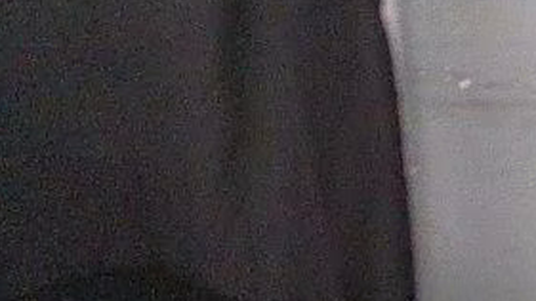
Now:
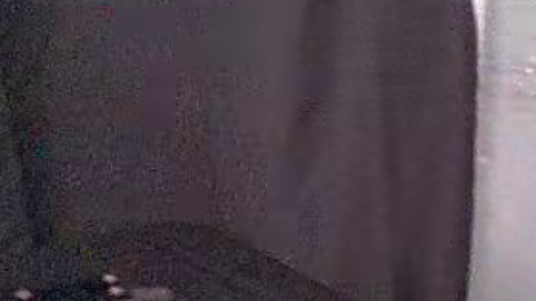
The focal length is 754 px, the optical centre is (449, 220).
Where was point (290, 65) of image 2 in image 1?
[212, 98]
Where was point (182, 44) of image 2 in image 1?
[99, 89]
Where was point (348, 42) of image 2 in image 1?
[267, 69]
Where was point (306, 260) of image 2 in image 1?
[251, 287]
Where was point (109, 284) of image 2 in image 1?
out of view
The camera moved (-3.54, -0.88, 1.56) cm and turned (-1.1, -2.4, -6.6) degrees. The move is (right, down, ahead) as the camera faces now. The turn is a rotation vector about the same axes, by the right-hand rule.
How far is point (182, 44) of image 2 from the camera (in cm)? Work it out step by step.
Match in image 1: (99, 89)
Lens distortion: small
Corrected for the turn = (99, 89) rotated by (1.1, 2.4, 6.6) degrees = (153, 39)
Parallax in x = 153 - 182 = -29 px
Pixels from centre = 153 - 449 = -296 px
Depth = (focal length · move right - pixels from centre · move ahead) / parallax = (754 · (-3.54) - (-296) · 1.56) / (-29) = (-2669.16 - (-461.76)) / (-29) = -2207.4 / (-29) = 76.1 cm
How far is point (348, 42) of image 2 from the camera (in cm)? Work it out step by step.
Match in image 1: (267, 69)
Lens distortion: small
Corrected for the turn = (267, 69) rotated by (1.1, 2.4, 6.6) degrees = (319, 37)
Parallax in x = 319 - 348 = -29 px
Pixels from centre = 319 - 449 = -130 px
Depth = (focal length · move right - pixels from centre · move ahead) / parallax = (754 · (-3.54) - (-130) · 1.56) / (-29) = (-2669.16 - (-202.8)) / (-29) = -2466.36 / (-29) = 85.0 cm
